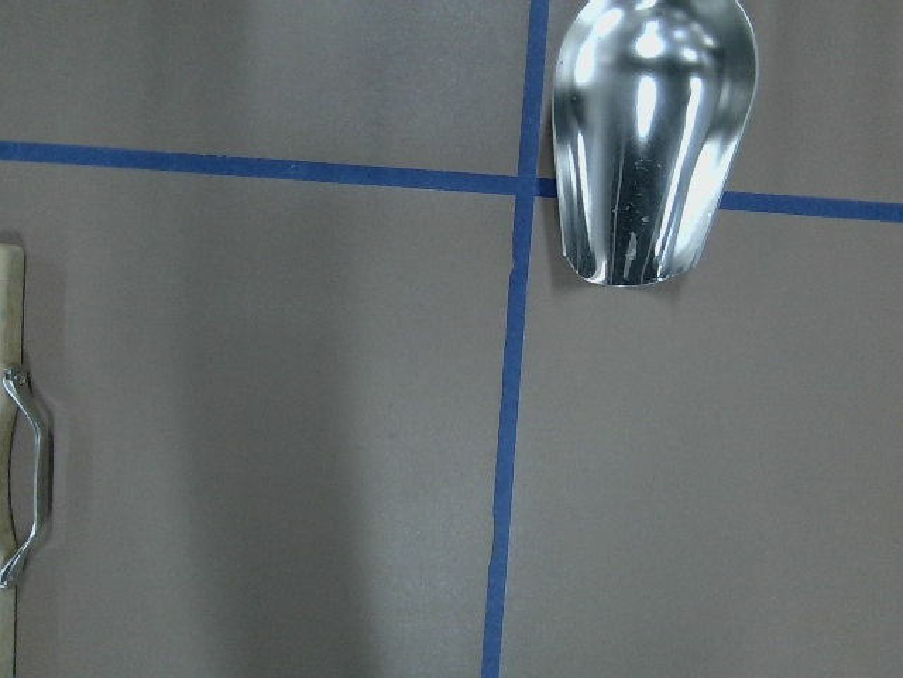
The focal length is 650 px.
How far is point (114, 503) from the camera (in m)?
0.351
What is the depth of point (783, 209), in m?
0.353
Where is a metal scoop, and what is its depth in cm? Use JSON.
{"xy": [649, 134], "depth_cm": 31.8}
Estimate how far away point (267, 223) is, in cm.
34.4
